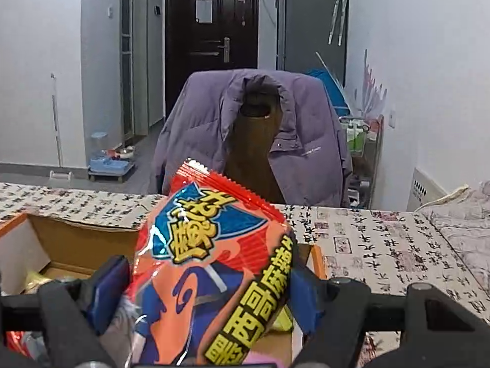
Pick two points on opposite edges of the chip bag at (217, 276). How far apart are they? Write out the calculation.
True span: about 5.7 cm
Endpoints: (135, 254), (287, 295)
Span in the image = sqrt((287 - 135)^2 + (295 - 254)^2) = 157 px
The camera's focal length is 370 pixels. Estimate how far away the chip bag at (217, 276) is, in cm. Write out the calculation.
Depth = focal length * true span / span in the image = 370 * 5.7 / 157 = 13.4 cm
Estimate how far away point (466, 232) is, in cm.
47.5
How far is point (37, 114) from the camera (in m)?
2.76
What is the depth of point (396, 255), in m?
0.45
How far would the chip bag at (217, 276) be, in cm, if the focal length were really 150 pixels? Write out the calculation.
Depth = focal length * true span / span in the image = 150 * 5.7 / 157 = 5.4 cm
